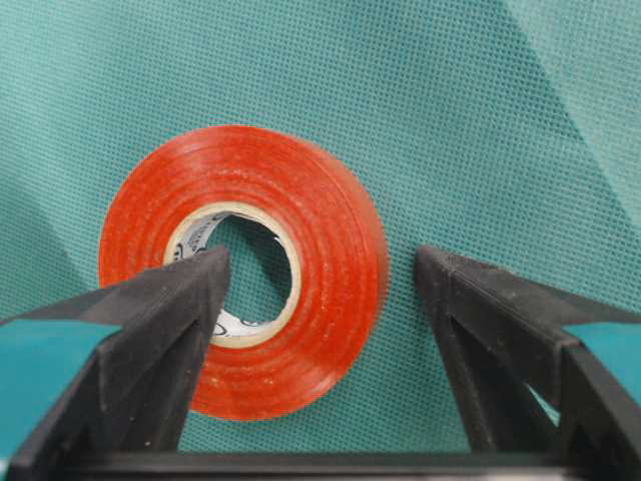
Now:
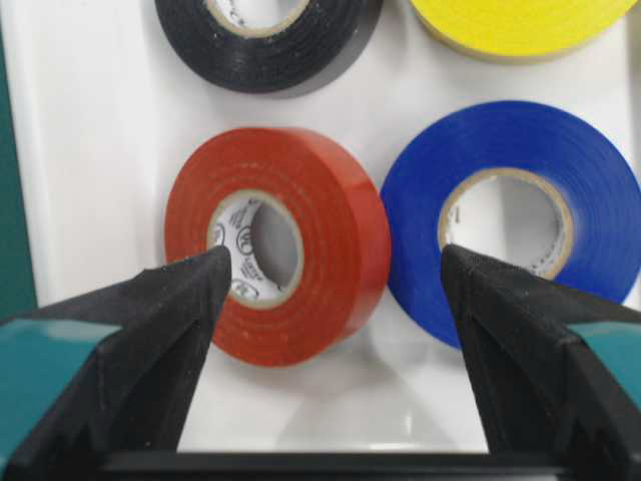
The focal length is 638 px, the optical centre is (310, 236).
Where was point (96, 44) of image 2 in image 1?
out of view
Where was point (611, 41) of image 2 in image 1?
out of view
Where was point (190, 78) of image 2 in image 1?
out of view
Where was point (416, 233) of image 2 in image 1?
out of view
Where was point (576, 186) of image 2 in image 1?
out of view
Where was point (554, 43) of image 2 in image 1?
out of view
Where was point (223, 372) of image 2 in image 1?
out of view
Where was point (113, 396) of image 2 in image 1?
on the gripper
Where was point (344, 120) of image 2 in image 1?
out of view
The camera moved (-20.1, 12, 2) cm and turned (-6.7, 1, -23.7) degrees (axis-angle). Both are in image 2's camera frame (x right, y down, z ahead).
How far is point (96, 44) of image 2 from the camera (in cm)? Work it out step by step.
In image 1: out of view, so can't triangulate
Estimated depth ≈ 22.1 cm
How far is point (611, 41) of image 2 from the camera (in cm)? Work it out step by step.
In image 1: out of view, so can't triangulate
Estimated depth ≈ 18.5 cm
